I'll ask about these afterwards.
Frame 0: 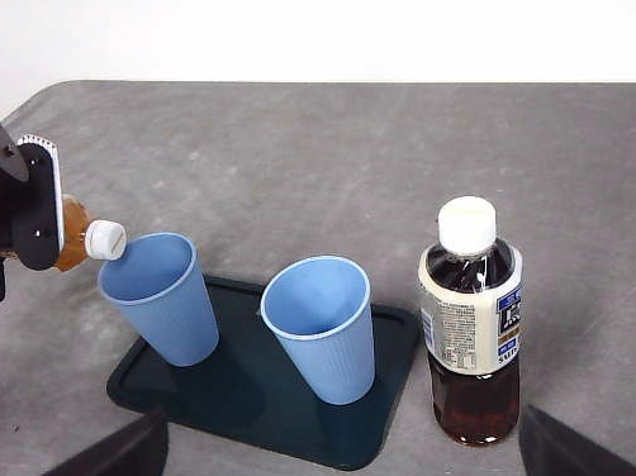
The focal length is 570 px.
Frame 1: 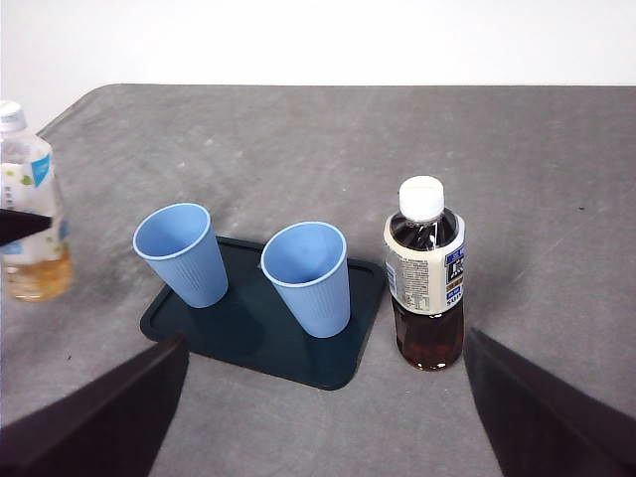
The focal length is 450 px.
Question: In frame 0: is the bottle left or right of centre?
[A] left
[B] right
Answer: B

